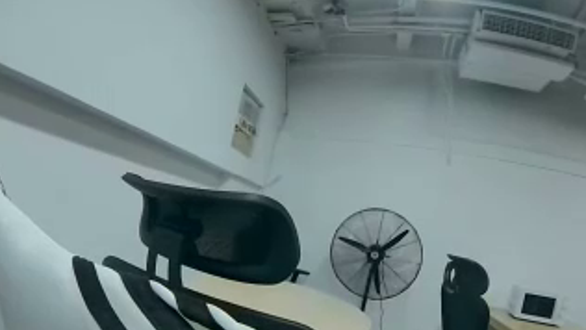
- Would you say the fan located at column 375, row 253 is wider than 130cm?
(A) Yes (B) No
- B
